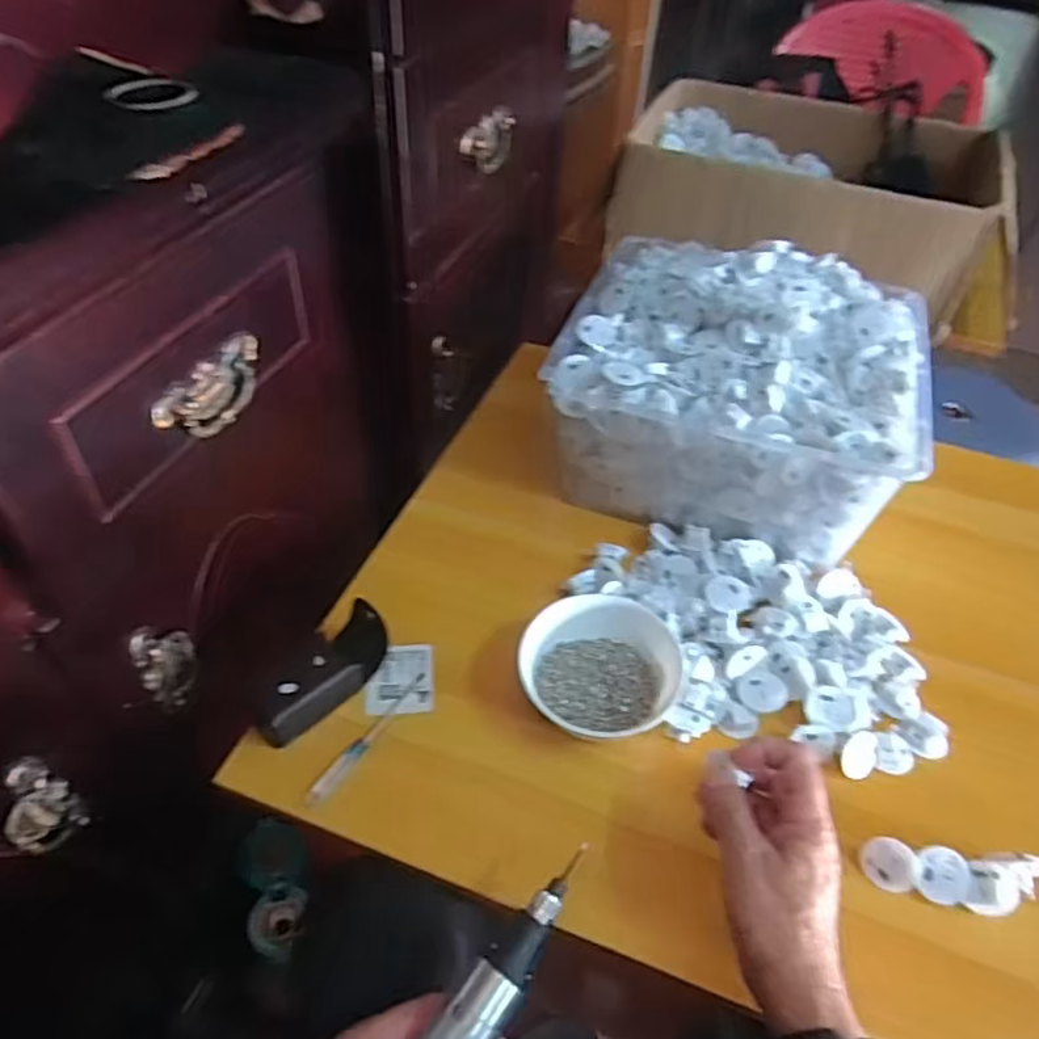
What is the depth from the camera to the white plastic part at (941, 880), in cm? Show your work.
Edges: (944, 846), (944, 906)
Real size across the view ≈ 3.8 cm
Size in pixels = 906 - 846 = 60 px
Focal length ≈ 760 px
Depth = focal length * real size / size in pixels = 760 * 3.8 / 60 = 48.1 cm
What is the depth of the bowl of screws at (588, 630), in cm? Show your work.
Edges: (517, 666), (684, 667)
Real size across the view ≈ 12.4 cm
Size in pixels = sqrt((684 - 517)^2 + (667 - 666)^2) = 167 px
Depth = focal length * real size / size in pixels = 760 * 12.4 / 167 = 56.4 cm
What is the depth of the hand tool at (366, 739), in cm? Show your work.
Edges: (424, 675), (310, 802)
Real size across the view ≈ 12.4 cm
Size in pixels = sqrt((424 - 310)^2 + (802 - 675)^2) = 171 px
Depth = focal length * real size / size in pixels = 760 * 12.4 / 171 = 55.1 cm
